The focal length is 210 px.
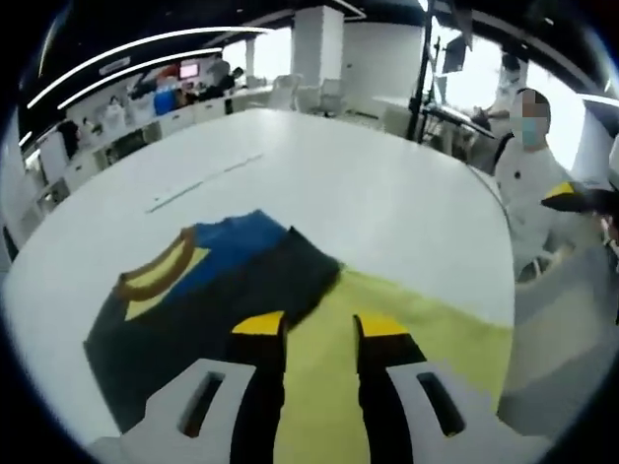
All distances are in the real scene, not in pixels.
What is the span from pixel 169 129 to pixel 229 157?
1.861m

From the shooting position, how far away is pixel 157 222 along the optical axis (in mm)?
285

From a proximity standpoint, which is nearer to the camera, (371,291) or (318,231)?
(371,291)

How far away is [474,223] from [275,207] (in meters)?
0.354

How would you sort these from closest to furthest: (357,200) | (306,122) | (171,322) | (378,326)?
(378,326), (171,322), (357,200), (306,122)

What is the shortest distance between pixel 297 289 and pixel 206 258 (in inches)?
4.68

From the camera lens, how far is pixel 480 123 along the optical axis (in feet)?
1.547

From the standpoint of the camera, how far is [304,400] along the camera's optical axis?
127 mm

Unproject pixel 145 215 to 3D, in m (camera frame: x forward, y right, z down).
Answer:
(0.299, -0.306, -0.028)

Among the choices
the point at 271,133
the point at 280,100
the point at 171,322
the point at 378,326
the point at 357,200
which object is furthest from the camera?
the point at 280,100

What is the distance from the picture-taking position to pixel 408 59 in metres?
2.845

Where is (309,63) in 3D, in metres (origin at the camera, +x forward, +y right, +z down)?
(3.158, -0.050, -3.337)

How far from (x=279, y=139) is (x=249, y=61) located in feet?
20.850

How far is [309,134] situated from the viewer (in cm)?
59.8

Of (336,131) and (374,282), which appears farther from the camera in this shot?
(336,131)

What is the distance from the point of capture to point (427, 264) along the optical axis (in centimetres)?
23.1

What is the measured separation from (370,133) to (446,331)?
0.653 metres

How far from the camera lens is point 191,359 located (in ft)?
0.463

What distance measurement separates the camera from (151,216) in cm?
29.6

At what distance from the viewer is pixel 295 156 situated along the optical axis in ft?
1.523

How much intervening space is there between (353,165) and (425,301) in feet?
1.085

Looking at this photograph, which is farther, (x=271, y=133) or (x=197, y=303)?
(x=271, y=133)

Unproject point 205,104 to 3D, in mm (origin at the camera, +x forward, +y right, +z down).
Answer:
(1753, -1147, -1362)
